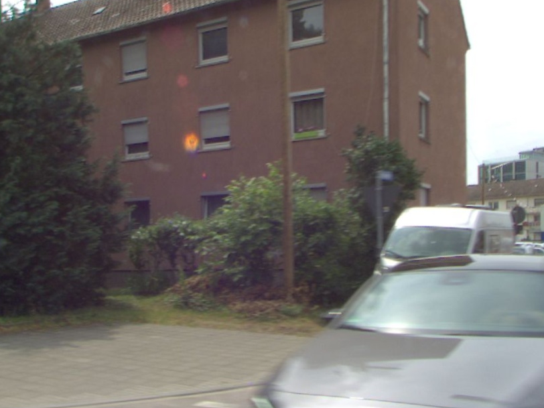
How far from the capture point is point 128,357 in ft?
31.4

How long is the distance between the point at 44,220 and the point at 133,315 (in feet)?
9.16

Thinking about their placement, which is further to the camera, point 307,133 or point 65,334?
point 307,133

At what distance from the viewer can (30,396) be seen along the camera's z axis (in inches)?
282

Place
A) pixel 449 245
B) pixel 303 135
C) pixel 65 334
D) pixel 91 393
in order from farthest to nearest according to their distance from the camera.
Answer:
pixel 303 135 > pixel 449 245 > pixel 65 334 > pixel 91 393

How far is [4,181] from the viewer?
43.9 feet

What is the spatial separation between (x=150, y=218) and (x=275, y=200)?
9.71 metres

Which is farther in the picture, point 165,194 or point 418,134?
point 165,194

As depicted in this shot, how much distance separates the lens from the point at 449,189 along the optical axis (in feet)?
81.3

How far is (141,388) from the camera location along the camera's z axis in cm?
764

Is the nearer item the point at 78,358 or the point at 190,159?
the point at 78,358

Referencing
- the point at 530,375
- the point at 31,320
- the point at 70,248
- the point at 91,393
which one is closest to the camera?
the point at 530,375

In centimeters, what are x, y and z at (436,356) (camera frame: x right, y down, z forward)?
(90, 81, 363)

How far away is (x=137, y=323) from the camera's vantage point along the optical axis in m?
13.6

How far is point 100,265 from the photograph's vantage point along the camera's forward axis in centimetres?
1638

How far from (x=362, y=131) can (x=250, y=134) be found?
4.87 metres

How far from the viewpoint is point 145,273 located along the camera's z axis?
62.6 feet

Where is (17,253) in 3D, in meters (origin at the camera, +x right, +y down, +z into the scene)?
(-5.59, 1.03, 14.02)

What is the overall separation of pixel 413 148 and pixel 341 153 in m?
2.26

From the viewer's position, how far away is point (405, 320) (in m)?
5.63

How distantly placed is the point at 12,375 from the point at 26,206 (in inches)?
250

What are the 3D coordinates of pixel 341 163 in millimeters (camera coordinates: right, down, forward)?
(2048, -1130, 20240)

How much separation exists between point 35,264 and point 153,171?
32.5ft
